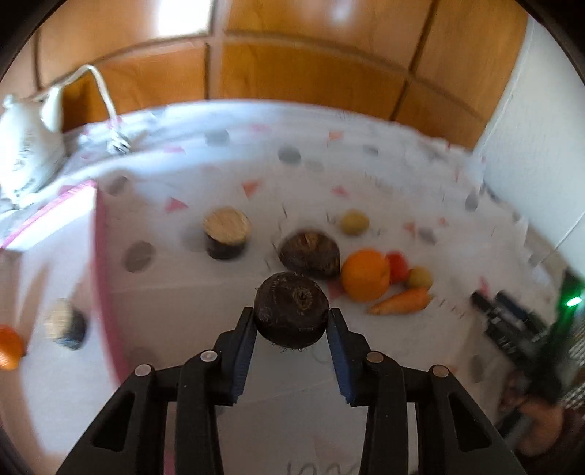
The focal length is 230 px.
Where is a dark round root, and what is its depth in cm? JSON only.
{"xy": [291, 313], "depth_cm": 10.2}
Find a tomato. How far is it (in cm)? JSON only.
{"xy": [397, 266], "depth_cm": 17.8}
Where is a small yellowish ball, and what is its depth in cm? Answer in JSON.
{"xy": [421, 278], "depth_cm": 17.6}
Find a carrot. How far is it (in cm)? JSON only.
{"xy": [400, 301], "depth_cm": 16.5}
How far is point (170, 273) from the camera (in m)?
0.154
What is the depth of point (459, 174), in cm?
36.9
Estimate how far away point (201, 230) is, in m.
0.184
